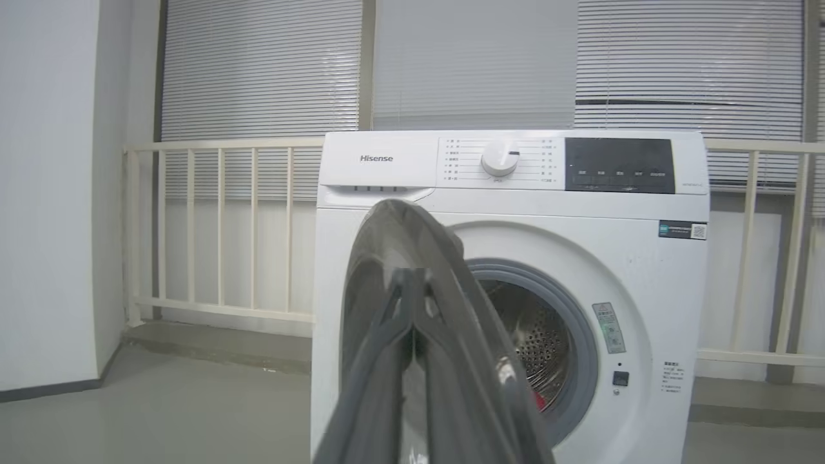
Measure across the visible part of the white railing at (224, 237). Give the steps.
Actual size: about 79.5 cm
Edges: (223, 140), (225, 314)
Size in pixels = sqrt((225 - 223)^2 + (314 - 140)^2) = 174 px
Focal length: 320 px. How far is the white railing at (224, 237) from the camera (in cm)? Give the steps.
Depth = focal length * actual size / size in pixels = 320 * 79.5 / 174 = 146.2 cm
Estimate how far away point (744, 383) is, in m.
1.339
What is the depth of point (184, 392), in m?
1.164
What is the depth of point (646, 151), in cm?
45.2
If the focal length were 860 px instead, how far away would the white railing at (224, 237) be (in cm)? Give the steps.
Depth = focal length * actual size / size in pixels = 860 * 79.5 / 174 = 392.9 cm
